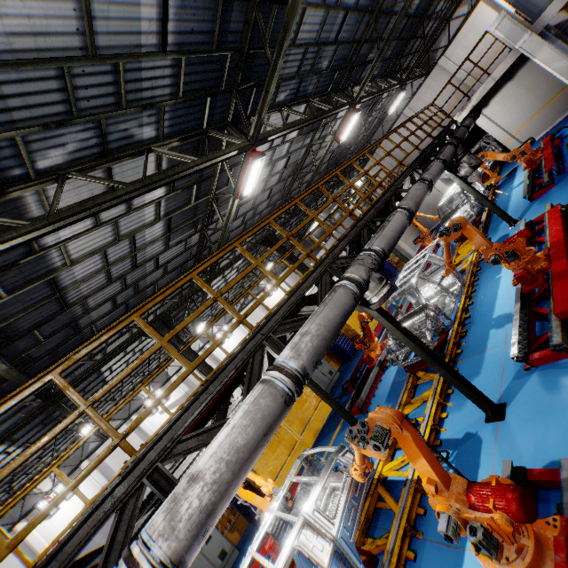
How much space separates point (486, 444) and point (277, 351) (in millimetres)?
4022

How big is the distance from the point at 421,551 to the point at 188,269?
42.1ft

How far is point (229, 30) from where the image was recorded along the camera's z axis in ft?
21.1

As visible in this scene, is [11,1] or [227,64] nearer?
[11,1]

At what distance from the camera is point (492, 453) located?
182 inches

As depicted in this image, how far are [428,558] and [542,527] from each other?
6.81ft

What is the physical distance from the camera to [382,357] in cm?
1049

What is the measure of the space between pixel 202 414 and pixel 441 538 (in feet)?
13.4

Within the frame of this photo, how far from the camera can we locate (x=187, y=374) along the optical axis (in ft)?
11.6

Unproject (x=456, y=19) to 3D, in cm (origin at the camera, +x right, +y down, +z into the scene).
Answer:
(1231, -1883, 2025)

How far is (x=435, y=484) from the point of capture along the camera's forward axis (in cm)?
328

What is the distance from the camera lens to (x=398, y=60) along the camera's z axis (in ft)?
56.9

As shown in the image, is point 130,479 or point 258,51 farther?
point 258,51

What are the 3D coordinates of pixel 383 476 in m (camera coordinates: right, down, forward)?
(2.18, 4.19, 6.20)

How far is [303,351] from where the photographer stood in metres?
3.62

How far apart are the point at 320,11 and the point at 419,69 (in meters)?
19.7

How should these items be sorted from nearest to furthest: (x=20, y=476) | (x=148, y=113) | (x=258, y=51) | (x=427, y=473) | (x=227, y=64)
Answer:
1. (x=427, y=473)
2. (x=148, y=113)
3. (x=227, y=64)
4. (x=258, y=51)
5. (x=20, y=476)

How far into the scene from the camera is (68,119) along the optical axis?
16.4ft

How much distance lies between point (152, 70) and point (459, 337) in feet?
31.3

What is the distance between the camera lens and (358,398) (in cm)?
998

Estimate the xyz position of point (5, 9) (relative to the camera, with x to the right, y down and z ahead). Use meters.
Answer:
(-3.51, -3.46, 3.58)

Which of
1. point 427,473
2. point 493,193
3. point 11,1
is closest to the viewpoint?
point 427,473

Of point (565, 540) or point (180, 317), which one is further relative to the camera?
point (180, 317)
